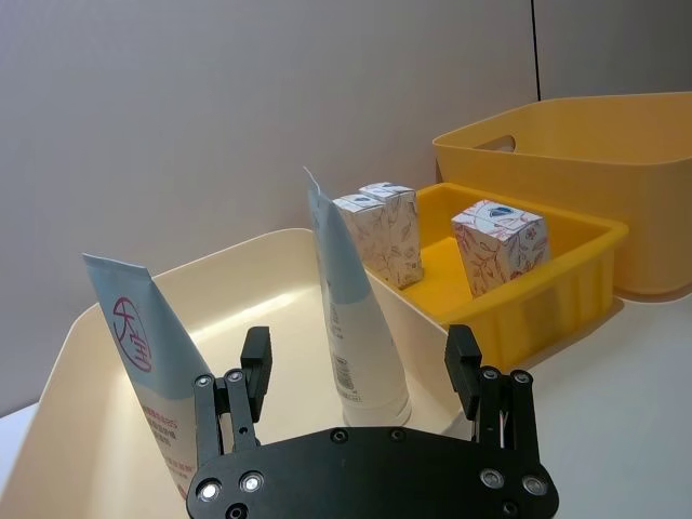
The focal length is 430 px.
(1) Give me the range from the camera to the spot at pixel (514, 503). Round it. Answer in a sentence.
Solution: From the lens, the spot at pixel (514, 503) is about 10 cm away.
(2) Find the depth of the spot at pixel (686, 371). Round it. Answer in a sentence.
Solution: Looking through the camera, the spot at pixel (686, 371) is about 28 cm away.
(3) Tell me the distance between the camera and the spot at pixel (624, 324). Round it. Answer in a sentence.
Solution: The estimated depth of the spot at pixel (624, 324) from the camera is 33 cm.
